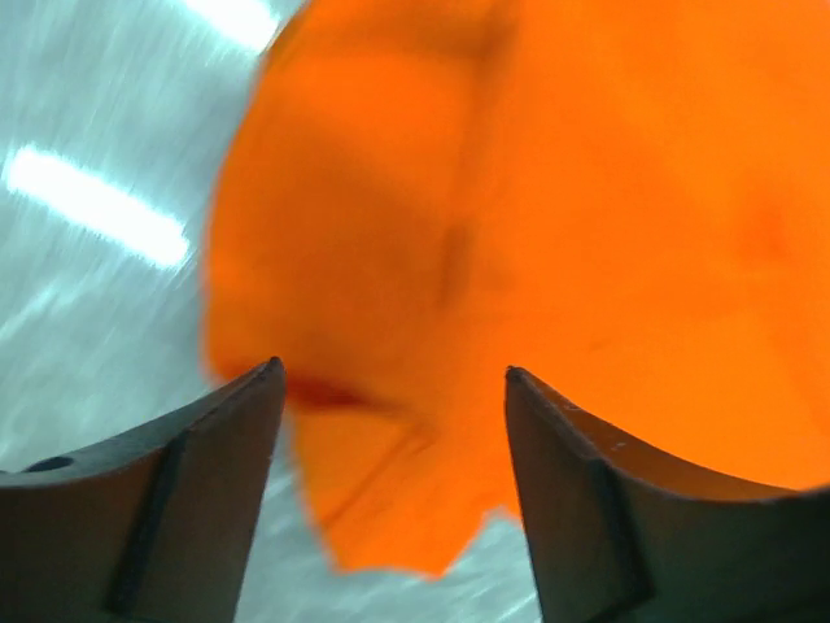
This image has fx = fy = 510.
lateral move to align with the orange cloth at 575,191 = right: 76 mm
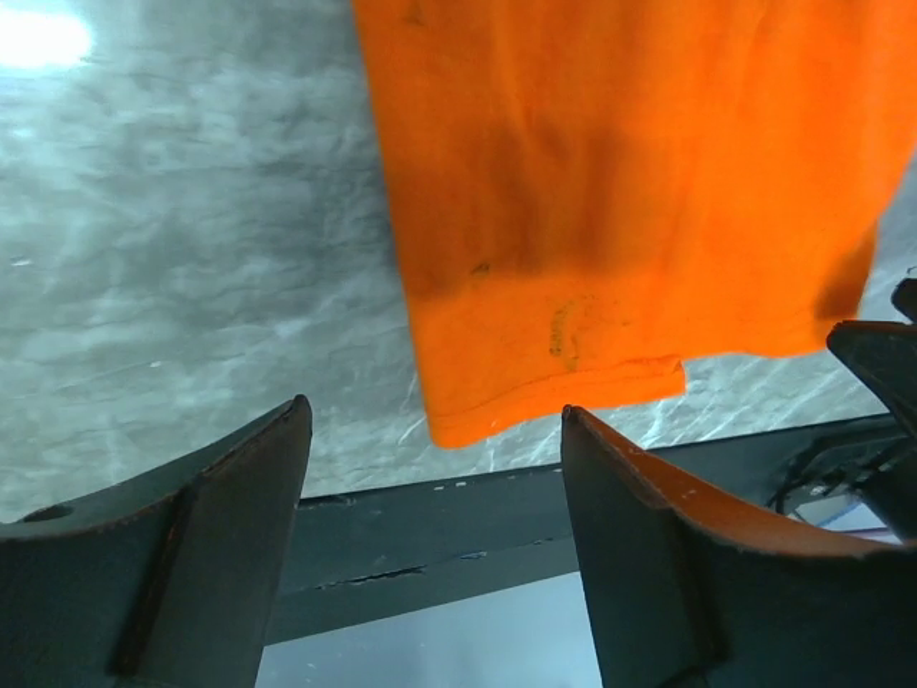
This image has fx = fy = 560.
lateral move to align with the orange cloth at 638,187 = right: 62 mm
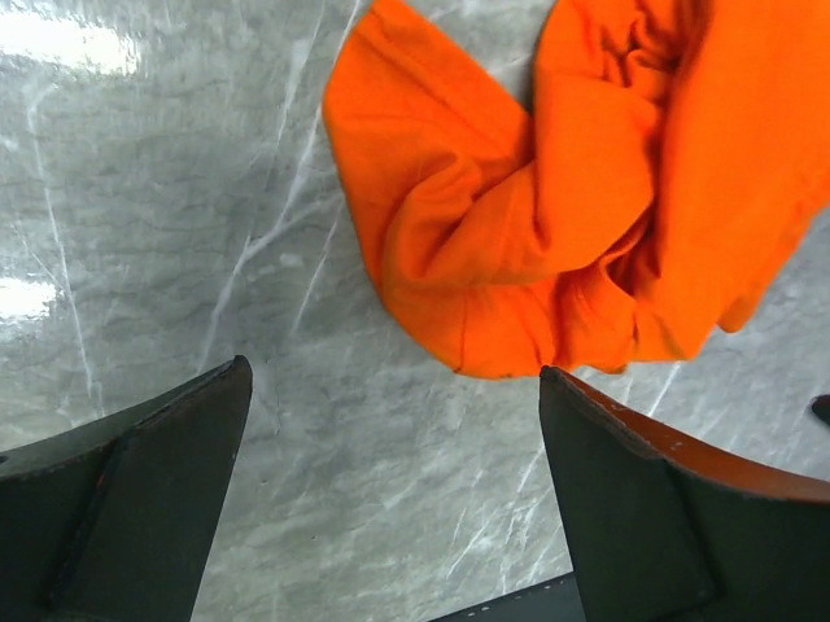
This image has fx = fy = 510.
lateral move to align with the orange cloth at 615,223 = right: 85 mm
